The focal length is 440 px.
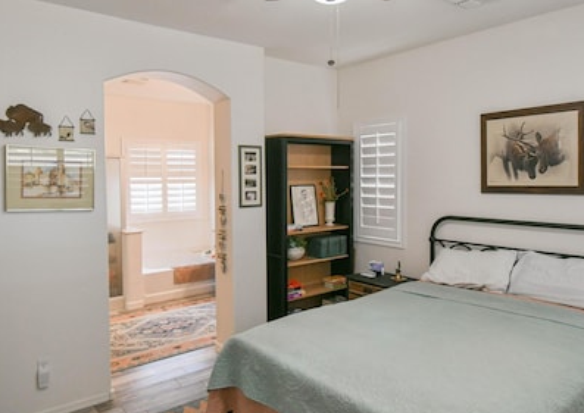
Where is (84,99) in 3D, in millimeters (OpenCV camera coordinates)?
(-1449, -764, 3229)

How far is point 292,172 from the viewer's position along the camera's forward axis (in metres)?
4.51

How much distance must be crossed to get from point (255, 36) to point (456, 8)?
5.25 ft

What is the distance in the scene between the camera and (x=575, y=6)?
2.88 metres

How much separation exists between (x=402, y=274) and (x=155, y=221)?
380cm

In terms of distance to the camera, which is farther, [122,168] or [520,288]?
[122,168]

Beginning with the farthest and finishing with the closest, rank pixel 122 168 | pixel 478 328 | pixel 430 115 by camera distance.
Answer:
pixel 122 168 → pixel 430 115 → pixel 478 328

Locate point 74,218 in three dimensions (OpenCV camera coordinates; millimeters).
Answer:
(-1517, 76, 3255)

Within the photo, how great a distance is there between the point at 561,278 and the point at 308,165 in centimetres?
253

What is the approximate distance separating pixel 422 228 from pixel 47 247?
2.99 m

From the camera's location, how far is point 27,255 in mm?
3103

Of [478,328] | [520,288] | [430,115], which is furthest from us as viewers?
[430,115]

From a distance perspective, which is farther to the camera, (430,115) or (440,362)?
(430,115)

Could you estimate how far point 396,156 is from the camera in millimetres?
4197

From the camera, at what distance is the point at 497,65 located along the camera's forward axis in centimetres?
336

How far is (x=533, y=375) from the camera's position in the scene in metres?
1.90

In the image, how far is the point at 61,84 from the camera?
3.15 metres

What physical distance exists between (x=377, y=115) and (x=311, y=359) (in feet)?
9.41

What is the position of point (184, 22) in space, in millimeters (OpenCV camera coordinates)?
(-798, -1392, 3372)

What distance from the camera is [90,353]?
133 inches

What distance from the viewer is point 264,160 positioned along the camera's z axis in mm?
4132

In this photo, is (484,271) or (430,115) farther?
(430,115)

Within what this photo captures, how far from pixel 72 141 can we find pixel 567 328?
3.36 meters
